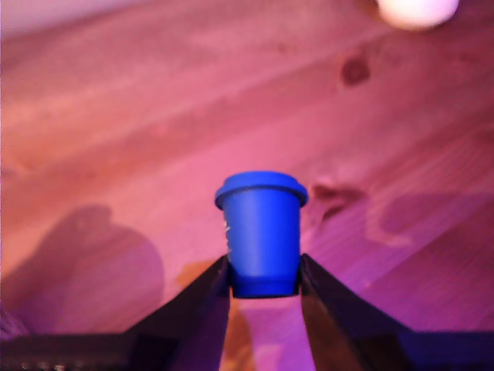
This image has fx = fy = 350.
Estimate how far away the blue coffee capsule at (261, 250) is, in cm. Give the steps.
True size ≈ 4.1 cm
Edges: (261, 171), (261, 297)
Apparent size = 297 - 171 = 126 px
Distance = focal length × true size / apparent size = 350 × 4.1 / 126 = 11.4 cm
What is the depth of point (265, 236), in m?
0.113
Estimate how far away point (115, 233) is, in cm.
21.9
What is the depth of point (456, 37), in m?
0.358
